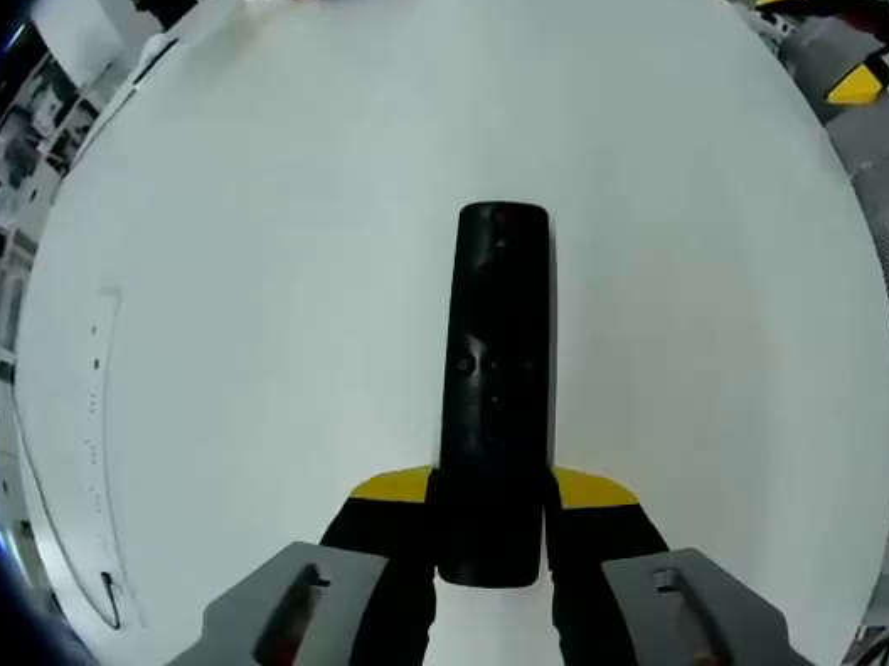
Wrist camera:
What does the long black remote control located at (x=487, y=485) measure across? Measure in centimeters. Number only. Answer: 3.4
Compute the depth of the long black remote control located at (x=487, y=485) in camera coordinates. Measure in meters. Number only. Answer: 0.100
